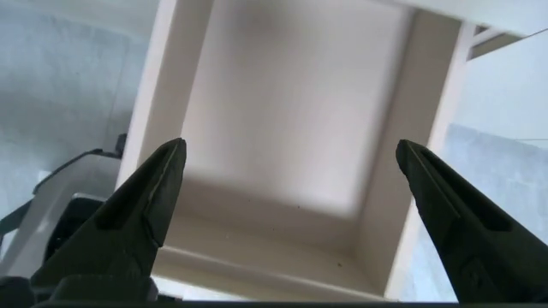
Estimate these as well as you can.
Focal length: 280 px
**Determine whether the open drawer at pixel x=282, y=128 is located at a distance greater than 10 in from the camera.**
yes

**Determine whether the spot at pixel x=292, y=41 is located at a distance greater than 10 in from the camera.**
yes

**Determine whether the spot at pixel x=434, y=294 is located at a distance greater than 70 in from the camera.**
no

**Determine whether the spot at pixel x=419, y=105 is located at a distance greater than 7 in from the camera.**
yes

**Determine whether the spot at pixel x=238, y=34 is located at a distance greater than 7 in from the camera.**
yes

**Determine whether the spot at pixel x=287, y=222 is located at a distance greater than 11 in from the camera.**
yes

